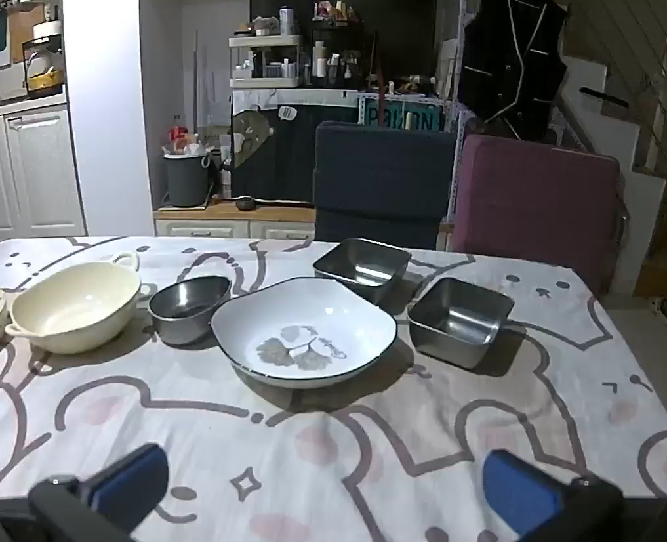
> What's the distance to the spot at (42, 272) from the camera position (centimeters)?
67.8 cm from the camera.
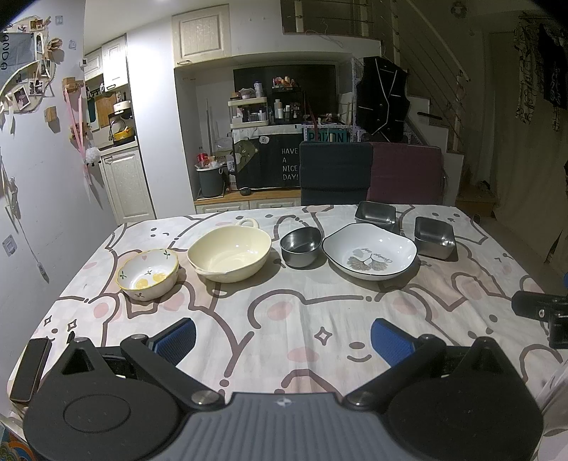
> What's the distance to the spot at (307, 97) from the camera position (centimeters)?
214.5 cm from the camera.
